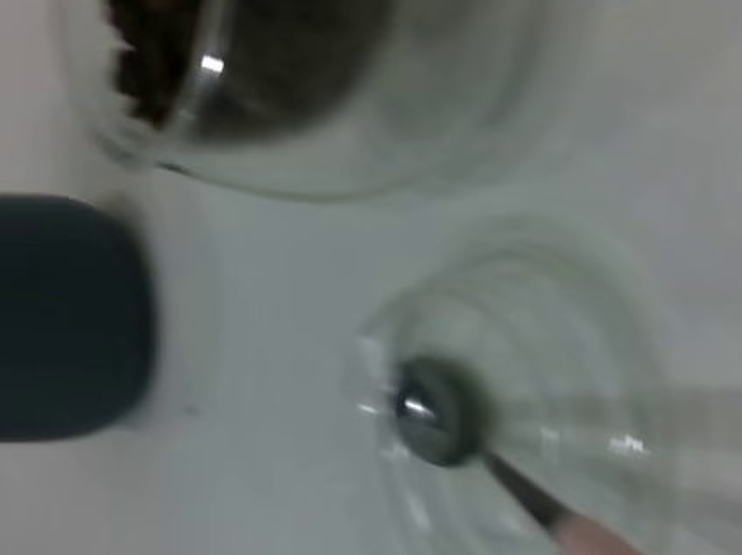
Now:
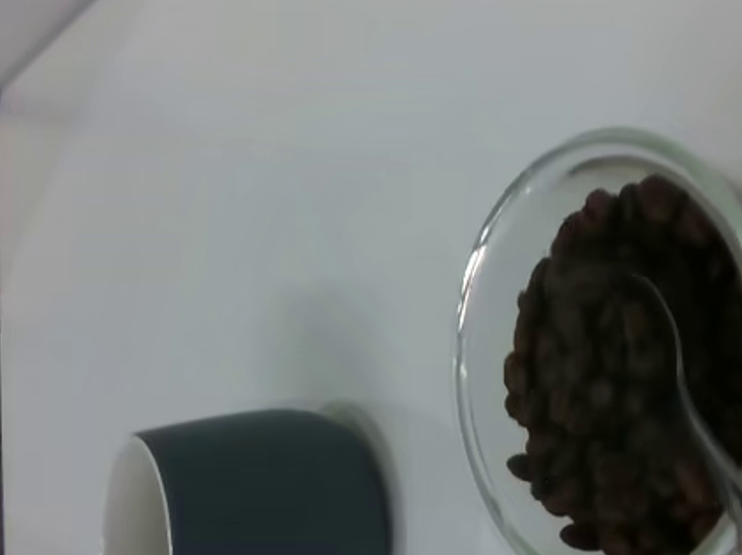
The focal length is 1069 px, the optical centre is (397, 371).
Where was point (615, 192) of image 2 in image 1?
out of view
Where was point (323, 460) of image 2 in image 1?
[80, 239]
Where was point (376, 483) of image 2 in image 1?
[141, 268]
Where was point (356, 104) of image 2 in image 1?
out of view
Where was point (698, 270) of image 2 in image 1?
out of view
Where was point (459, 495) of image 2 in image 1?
[211, 261]
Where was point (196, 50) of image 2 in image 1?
out of view
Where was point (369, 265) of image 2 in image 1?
hidden
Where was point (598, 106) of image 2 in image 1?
out of view
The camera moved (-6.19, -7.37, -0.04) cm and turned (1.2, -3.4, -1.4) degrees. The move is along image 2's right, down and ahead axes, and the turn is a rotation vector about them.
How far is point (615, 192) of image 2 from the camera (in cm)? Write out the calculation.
In image 1: out of view, so can't triangulate
Depth ≈ 22.0 cm
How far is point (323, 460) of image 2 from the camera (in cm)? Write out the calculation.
In image 1: (80, 239)
Lens distortion: small
Without the rotation = (80, 239) rotated by (-1.2, 3.4, 1.4) degrees = (152, 257)
Shift in y = 257 - 460 = -203 px
Pixels from centre = 257 - 371 = -114 px
Depth = (focal length × move down - pixels from centre × move ahead) / shift = (1069 × (-7.37) - (-114) × (-0.04)) / (-203) = (-7878.53 - 4.56) / (-203) = -7883.09 / (-203) = 38.8 cm
